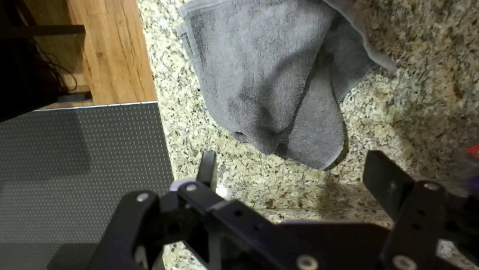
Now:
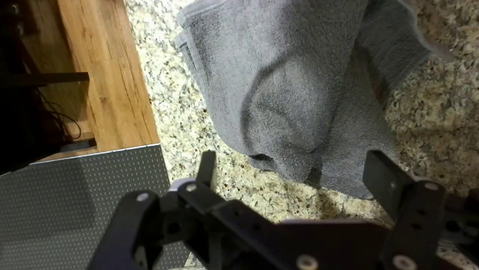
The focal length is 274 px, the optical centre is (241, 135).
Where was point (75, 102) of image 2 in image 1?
[71, 54]
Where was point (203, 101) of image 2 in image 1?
[197, 82]
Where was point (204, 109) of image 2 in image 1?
[198, 89]
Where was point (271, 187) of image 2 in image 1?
[249, 155]
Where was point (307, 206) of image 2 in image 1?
[276, 172]
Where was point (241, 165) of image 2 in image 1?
[226, 136]
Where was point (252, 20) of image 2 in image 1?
[241, 25]
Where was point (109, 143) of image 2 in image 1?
[105, 97]
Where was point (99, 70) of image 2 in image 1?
[96, 24]
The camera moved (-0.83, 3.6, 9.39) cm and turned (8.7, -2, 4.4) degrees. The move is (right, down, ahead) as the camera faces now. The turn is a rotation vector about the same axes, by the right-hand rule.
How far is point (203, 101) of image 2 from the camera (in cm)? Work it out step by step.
Match in image 1: (197, 82)
Lens distortion: small
Corrected for the turn = (197, 82) rotated by (-8.7, 2, -4.4) degrees = (205, 127)
Disparity in y = 127 − 101 = 26 px
Pixels from centre = 127 − 135 = -8 px
Depth = (focal length × move down − pixels from centre × move ahead) / disparity = (274 × 3.6 − (-8) × 9.39) / 26 = (986.4 − (-75.12)) / 26 = 1061.52 / 26 = 40.8 cm
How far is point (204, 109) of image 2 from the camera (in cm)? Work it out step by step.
Match in image 1: (198, 89)
Lens distortion: small
Corrected for the turn = (198, 89) rotated by (-8.7, 2, -4.4) degrees = (206, 134)
Disparity in y = 134 − 109 = 25 px
Pixels from centre = 134 − 135 = -1 px
Depth = (focal length × move down − pixels from centre × move ahead) / disparity = (274 × 3.6 − (-1) × 9.39) / 25 = (986.4 − (-9.39)) / 25 = 995.79 / 25 = 39.8 cm
